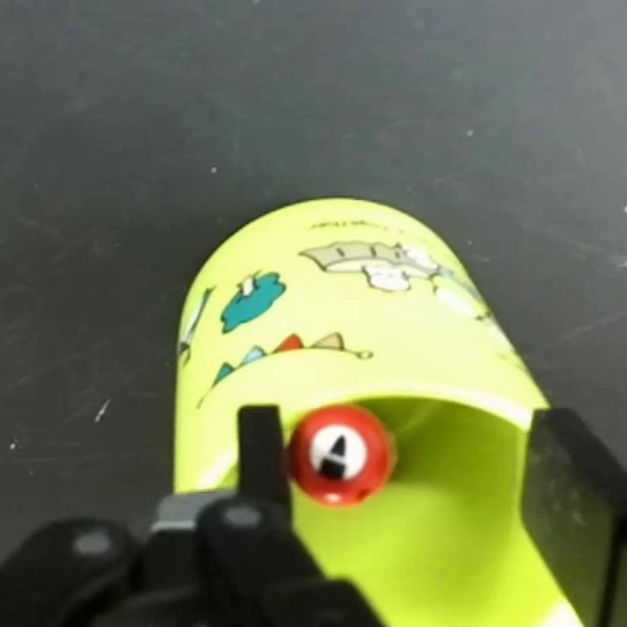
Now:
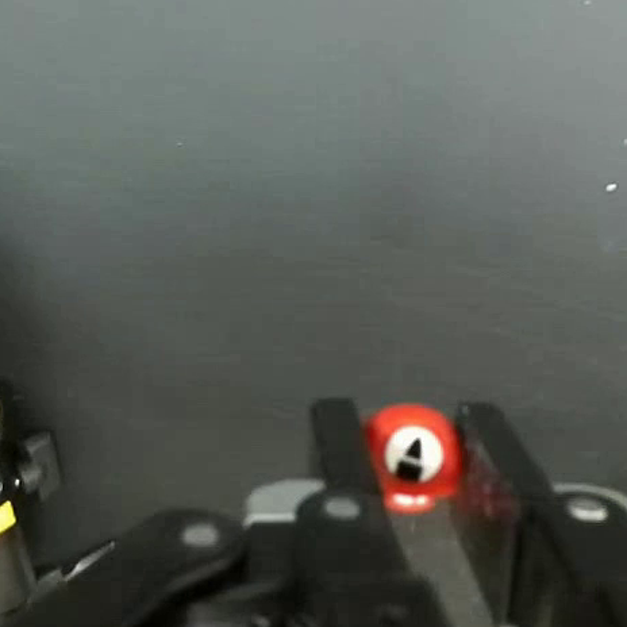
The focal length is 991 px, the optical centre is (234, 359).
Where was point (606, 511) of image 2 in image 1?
on the gripper
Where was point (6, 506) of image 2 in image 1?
out of view
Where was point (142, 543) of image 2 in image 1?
on the gripper
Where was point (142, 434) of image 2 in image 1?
out of view
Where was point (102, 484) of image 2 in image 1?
out of view
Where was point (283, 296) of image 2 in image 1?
out of view
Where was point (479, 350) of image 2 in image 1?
out of view
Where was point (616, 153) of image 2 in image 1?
out of view
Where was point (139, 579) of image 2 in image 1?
on the gripper
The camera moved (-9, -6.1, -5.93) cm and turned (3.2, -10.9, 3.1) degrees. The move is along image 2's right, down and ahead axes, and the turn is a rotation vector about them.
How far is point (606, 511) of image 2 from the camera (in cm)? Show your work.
Match in image 1: it moves with the camera, so can't triangulate
Depth by eye ≈ 12.8 cm
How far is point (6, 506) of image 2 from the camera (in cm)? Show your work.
Match in image 1: out of view, so can't triangulate
Depth by eye ≈ 31.3 cm
